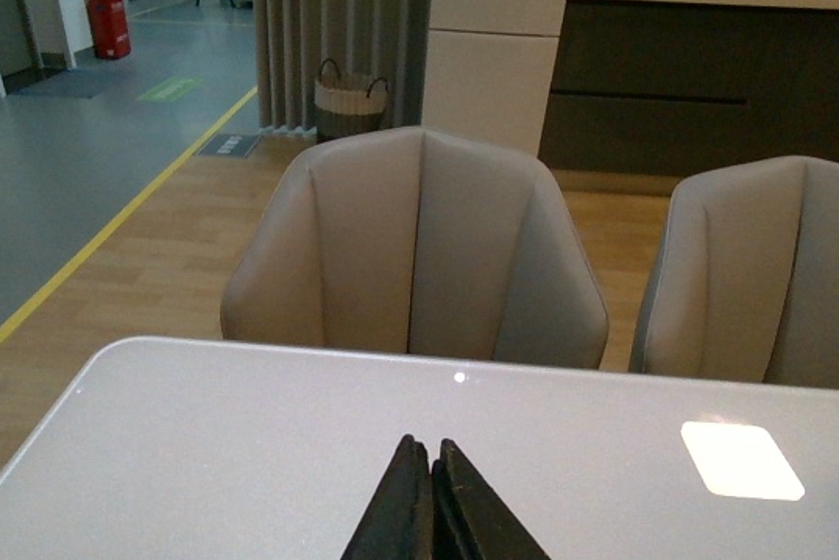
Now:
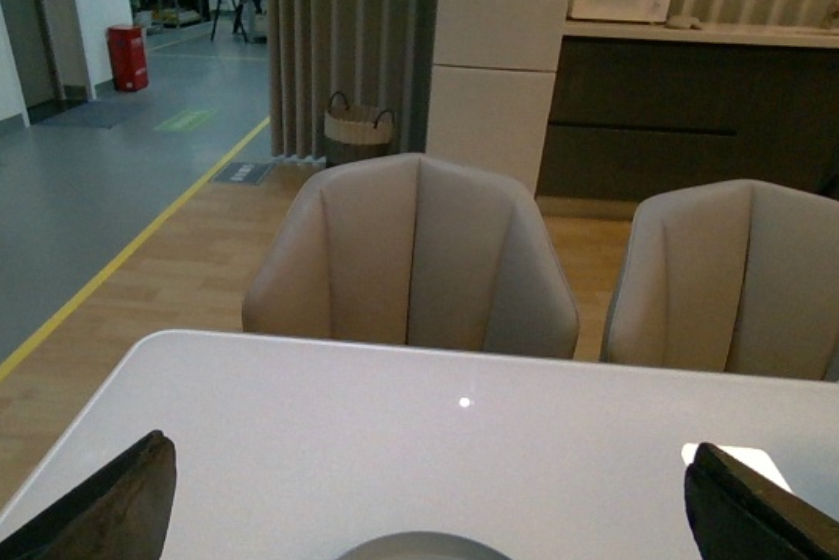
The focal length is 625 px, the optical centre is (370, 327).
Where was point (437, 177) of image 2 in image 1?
[444, 154]
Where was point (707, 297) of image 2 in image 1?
[750, 291]
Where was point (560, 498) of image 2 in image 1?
[602, 550]
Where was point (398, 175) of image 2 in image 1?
[398, 152]
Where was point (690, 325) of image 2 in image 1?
[730, 322]
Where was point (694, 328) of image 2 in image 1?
[734, 326]
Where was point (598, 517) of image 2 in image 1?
out of view
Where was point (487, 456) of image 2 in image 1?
[510, 492]
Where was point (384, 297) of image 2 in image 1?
[383, 291]
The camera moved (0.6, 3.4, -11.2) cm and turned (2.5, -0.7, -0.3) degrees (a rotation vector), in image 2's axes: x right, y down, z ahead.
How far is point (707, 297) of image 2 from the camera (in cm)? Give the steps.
Match in image 1: (750, 291)
Lens distortion: small
Corrected for the turn = (750, 291) rotated by (-2.5, 0.7, 0.3) degrees = (760, 320)
Shift in x = 760 - 707 = 53 px
Pixels from centre = 760 - 370 = 390 px
Depth = (focal length × move right - pixels from centre × move ahead) / shift = (625 × 0.6 - 390 × (-11.2)) / 53 = (375 - (-4368)) / 53 = 4743 / 53 = 89.5 cm
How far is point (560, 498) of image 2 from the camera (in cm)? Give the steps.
Match in image 1: (602, 550)
Lens distortion: small
Corrected for the turn = (602, 550) rotated by (-2.5, 0.7, 0.3) degrees = (613, 584)
Shift in y = 584 - 498 = 86 px
Pixels from centre = 584 - 327 = 257 px
Depth = (focal length × move down - pixels from centre × move ahead) / shift = (625 × 3.4 - 257 × (-11.2)) / 86 = (2125 - (-2878.4)) / 86 = 5003.4 / 86 = 58.2 cm
